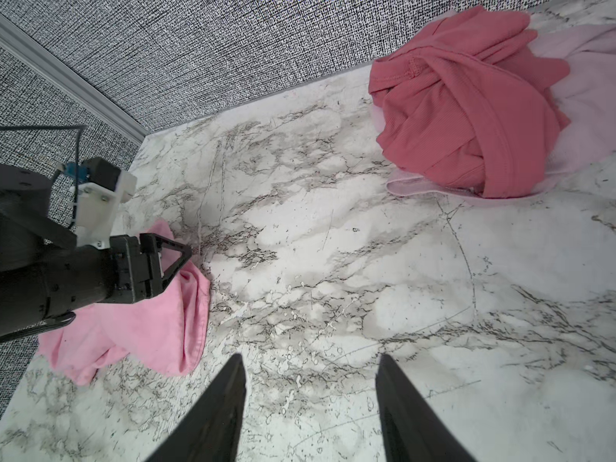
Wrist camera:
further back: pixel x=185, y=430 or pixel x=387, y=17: pixel x=387, y=17
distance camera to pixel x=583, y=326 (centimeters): 19.4
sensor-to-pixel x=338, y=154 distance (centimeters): 37.1
